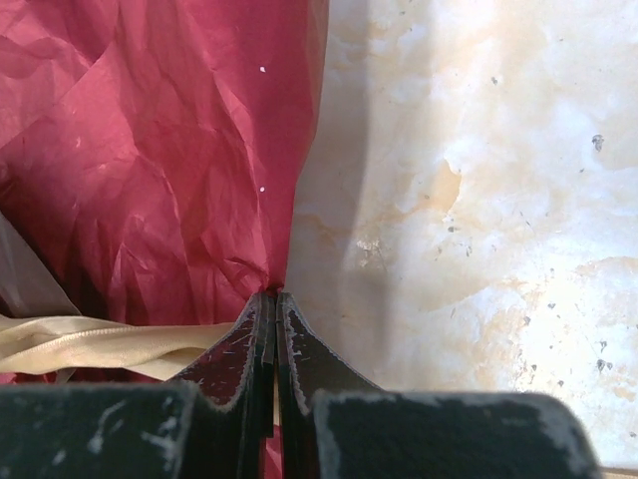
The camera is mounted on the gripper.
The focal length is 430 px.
[request] Guess how far the spot at (x=580, y=45) is from the lens. Answer in cm. Tell me briefly.
[reply] The spot at (x=580, y=45) is at a depth of 16.9 centimetres.
[request] Does the spot at (x=335, y=209) sit beyond the 10 centimetres mark from the camera?
[reply] yes
[request] Camera distance of the spot at (x=571, y=277)? Answer in cm. Tell me briefly.
[reply] Relative to the camera, the spot at (x=571, y=277) sits at a depth of 17.1 centimetres.
[request] Please report the distance between the lens and the spot at (x=611, y=257). Answer in cm. Tell me briefly.
[reply] The depth of the spot at (x=611, y=257) is 16.7 centimetres.
